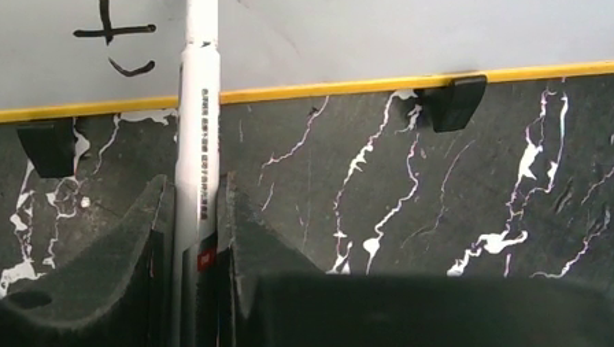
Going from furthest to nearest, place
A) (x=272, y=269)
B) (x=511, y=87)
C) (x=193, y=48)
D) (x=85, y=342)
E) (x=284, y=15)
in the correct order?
(x=511, y=87) → (x=284, y=15) → (x=193, y=48) → (x=272, y=269) → (x=85, y=342)

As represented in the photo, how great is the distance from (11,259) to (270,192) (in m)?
0.11

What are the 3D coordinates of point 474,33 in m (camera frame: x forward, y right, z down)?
(0.208, 0.056, -0.048)

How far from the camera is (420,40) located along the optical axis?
0.21 m

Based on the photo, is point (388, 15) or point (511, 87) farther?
point (511, 87)

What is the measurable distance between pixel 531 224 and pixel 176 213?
19.8cm

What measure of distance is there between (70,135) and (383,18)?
12.3 cm

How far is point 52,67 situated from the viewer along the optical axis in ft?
0.60

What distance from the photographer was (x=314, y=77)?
21.4cm

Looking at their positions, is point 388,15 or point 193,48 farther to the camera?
point 388,15

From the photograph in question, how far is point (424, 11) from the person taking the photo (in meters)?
0.19

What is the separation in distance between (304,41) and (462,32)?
54 mm

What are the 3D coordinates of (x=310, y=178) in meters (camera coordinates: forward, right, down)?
(0.255, 0.001, 0.002)

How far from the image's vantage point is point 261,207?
0.829 feet

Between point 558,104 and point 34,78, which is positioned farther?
point 558,104

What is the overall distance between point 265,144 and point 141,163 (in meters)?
0.05

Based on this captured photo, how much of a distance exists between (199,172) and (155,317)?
4.3 centimetres

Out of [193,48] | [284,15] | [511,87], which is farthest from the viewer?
[511,87]

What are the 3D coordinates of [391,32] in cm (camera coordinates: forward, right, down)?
(20.0, 2.7, -4.7)

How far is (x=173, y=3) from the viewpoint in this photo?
0.17 metres

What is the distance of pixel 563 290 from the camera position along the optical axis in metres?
0.04

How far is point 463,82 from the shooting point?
0.735ft

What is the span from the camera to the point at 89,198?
0.774ft
